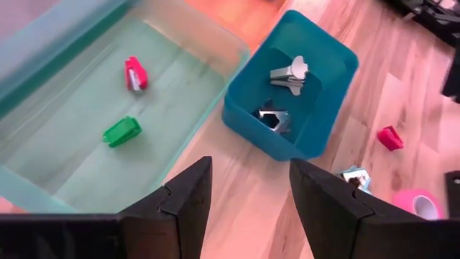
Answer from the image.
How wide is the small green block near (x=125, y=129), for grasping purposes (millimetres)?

21 millimetres

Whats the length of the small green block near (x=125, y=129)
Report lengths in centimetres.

3.6 centimetres

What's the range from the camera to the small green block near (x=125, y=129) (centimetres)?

24.9 centimetres

